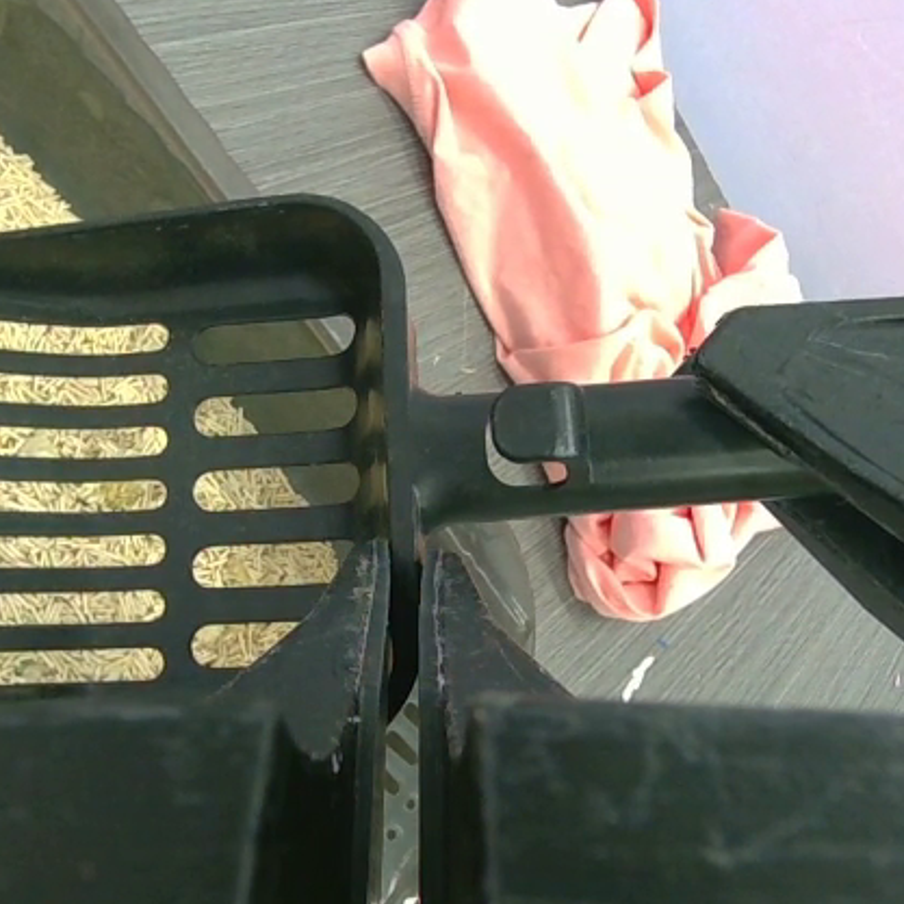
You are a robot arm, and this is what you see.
The left/right displacement of the litter box at (11, 22) relative to the tool tip is 0.12 m left.
The left/right displacement of the black slotted scoop at (220, 280) relative to the tool tip is 0.04 m left.
The forward distance from the fingertips along the gripper's axis to the litter box at (11, 22) is 0.19 m.
